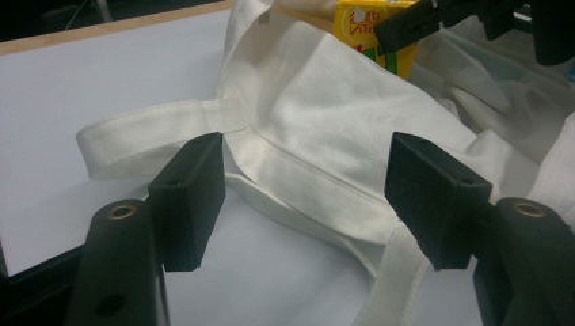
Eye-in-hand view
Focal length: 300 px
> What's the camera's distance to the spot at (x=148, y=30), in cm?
37.9 cm
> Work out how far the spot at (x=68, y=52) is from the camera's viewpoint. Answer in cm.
32.4 cm
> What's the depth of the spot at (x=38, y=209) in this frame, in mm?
197 mm
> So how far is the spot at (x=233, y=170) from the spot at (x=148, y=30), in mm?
267 mm
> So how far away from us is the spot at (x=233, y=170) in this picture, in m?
0.234 m
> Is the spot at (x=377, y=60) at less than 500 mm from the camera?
yep
